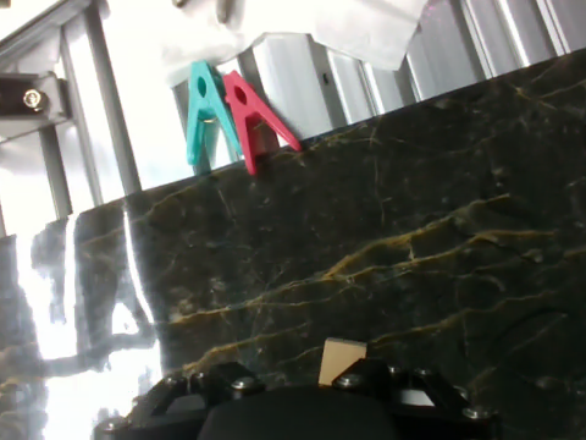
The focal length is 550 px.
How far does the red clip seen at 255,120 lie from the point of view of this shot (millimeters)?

291 millimeters

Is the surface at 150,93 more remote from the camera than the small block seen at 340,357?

yes

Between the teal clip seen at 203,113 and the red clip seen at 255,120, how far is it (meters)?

0.028 meters

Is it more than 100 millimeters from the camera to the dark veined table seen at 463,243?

yes

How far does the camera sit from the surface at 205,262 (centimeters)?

29.2 centimeters

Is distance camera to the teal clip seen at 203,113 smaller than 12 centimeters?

no

